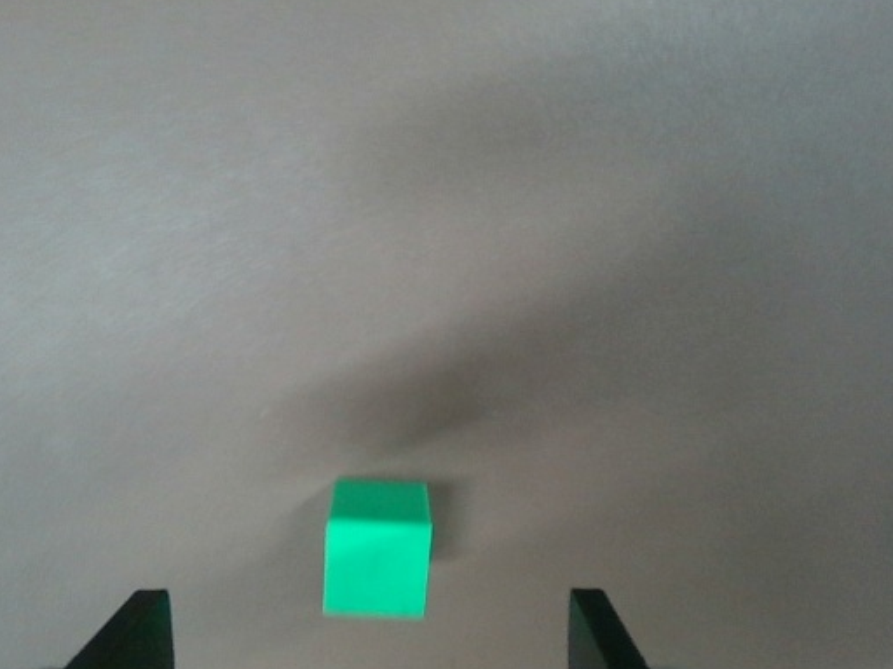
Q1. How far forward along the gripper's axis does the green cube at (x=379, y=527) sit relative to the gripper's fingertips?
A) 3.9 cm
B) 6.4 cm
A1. B) 6.4 cm

